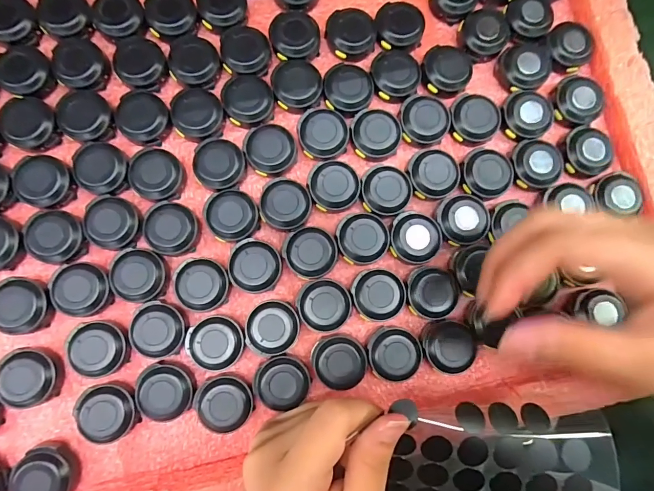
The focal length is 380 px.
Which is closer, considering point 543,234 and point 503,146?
point 543,234

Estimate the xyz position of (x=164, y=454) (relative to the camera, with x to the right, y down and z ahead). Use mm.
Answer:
(-89, 114, 206)

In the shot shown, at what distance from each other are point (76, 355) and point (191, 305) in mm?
64

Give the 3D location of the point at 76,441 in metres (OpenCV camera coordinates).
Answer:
(-0.135, 0.105, 0.203)

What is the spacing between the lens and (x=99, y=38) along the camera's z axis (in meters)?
0.228

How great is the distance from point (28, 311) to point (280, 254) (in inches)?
5.27

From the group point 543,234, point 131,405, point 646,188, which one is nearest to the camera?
point 543,234

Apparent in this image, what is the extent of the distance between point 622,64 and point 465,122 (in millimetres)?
103

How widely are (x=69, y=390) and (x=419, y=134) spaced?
244 millimetres

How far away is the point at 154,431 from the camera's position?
206 mm

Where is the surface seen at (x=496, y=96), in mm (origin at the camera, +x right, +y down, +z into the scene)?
(105, -92, 235)

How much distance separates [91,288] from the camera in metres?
0.203

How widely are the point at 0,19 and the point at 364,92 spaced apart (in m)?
0.215

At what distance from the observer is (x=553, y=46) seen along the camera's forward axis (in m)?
0.232

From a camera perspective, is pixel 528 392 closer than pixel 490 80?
Yes

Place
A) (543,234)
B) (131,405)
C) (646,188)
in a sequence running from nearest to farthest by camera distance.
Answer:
(543,234) → (131,405) → (646,188)

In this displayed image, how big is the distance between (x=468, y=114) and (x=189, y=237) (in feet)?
0.581

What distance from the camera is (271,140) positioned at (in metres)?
0.217

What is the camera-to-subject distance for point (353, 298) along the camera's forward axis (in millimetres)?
211

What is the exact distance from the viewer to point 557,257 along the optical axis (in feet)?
0.455

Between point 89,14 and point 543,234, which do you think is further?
point 89,14

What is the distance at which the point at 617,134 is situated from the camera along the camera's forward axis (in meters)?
0.232

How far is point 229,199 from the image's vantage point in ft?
0.699
